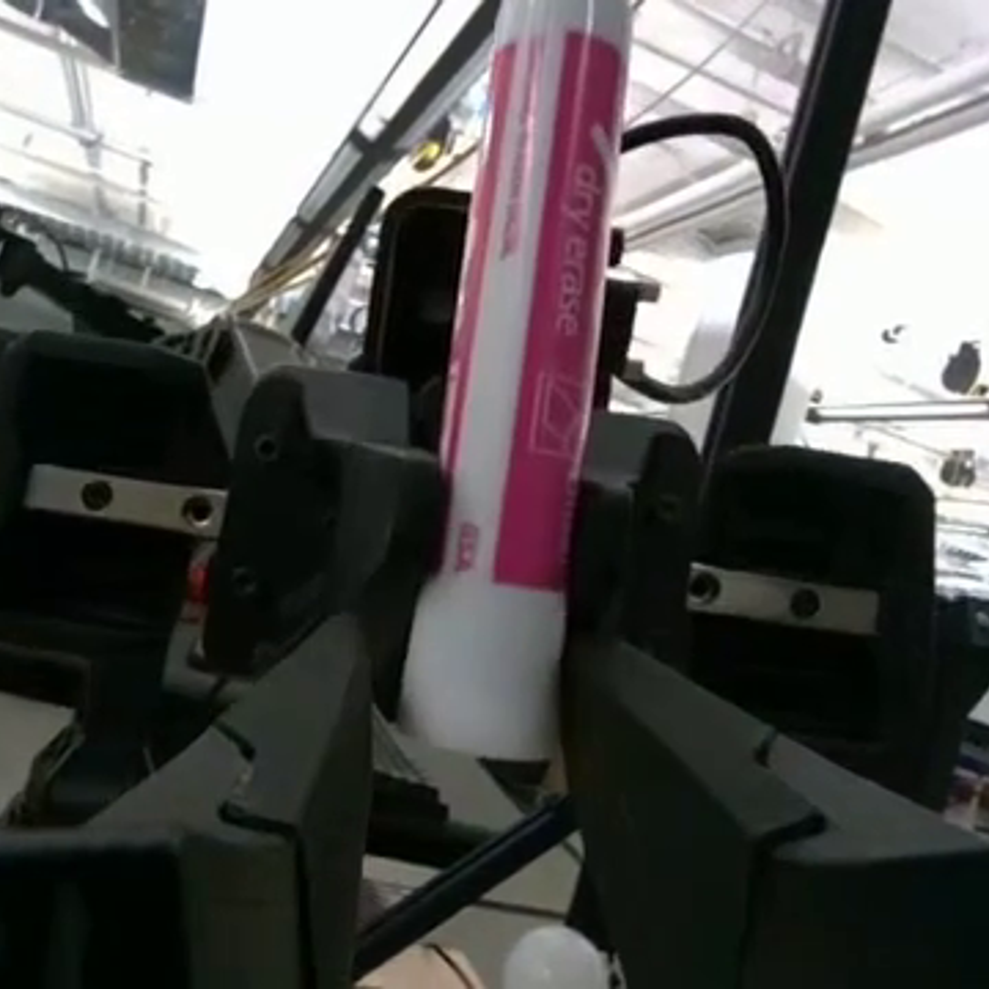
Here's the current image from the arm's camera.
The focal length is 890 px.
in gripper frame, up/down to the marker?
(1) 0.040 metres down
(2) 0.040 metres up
(2)

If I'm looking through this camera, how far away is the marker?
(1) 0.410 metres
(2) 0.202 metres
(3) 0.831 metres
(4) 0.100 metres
(4)

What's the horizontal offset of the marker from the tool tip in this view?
0.005 metres right

